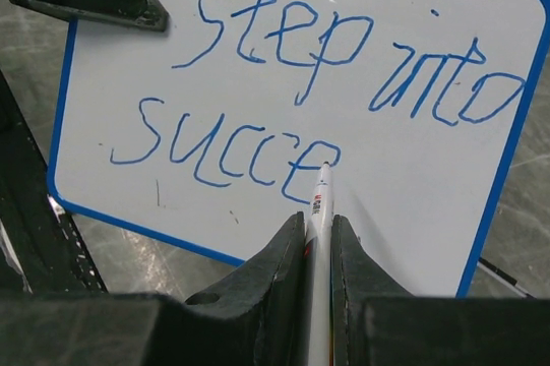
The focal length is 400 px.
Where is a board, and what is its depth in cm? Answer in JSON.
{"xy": [308, 51], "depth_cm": 24.6}
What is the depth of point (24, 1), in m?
0.246
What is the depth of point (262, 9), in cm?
24.5
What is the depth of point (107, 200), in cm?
27.2
